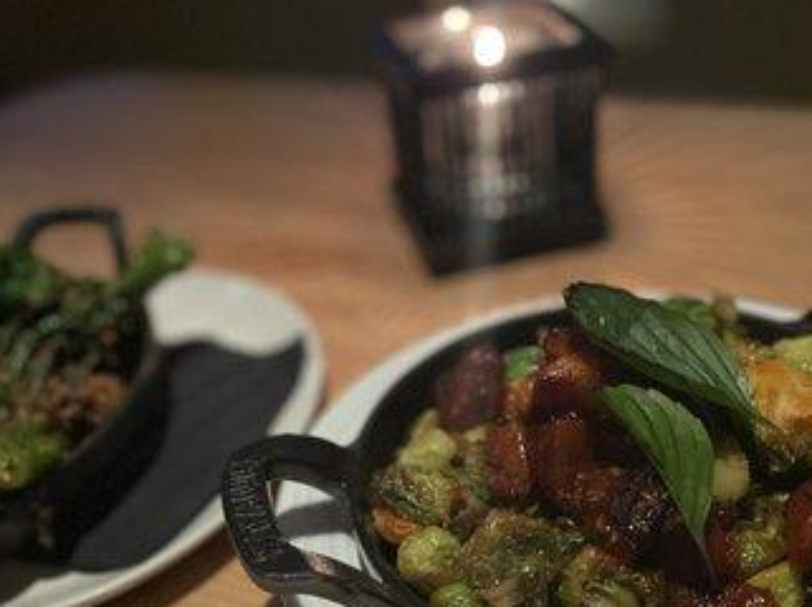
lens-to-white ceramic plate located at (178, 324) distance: 598 mm
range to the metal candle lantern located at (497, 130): 613 mm
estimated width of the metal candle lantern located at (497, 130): 77 mm
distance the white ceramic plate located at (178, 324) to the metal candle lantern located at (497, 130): 143 mm
